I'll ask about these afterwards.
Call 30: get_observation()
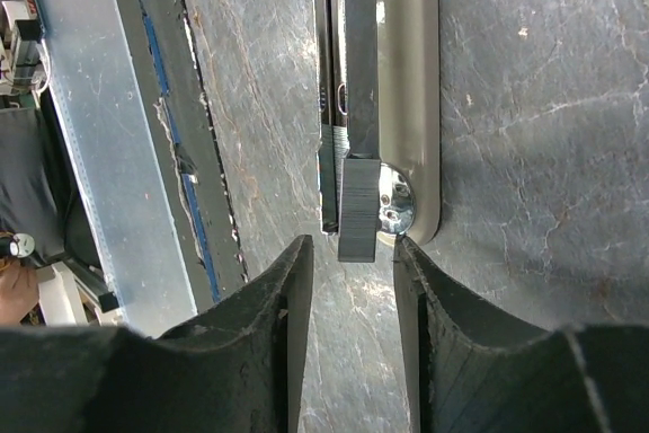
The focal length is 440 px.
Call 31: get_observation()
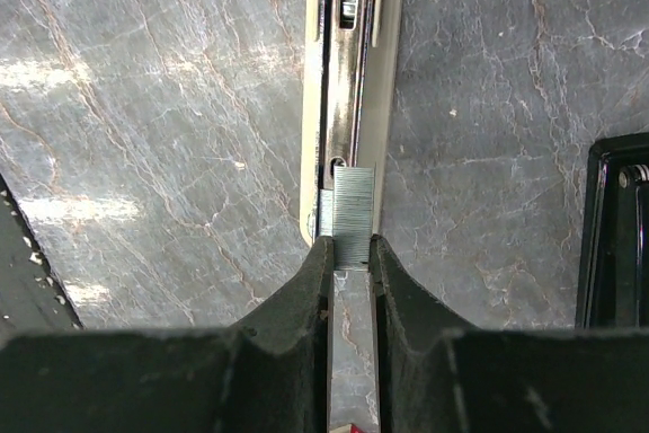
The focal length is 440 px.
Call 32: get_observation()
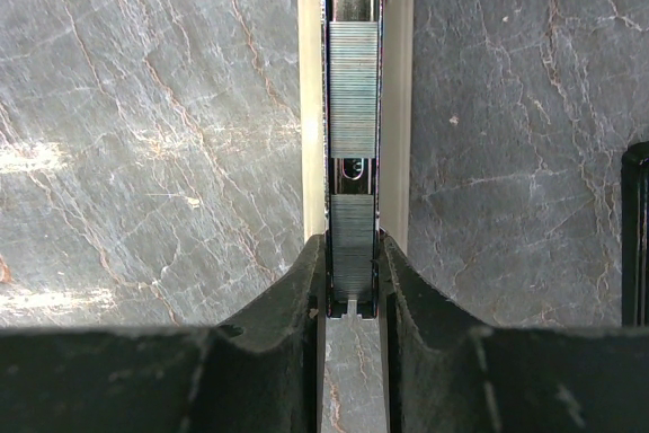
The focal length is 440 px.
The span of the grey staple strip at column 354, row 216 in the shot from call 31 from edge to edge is 1.3 cm.
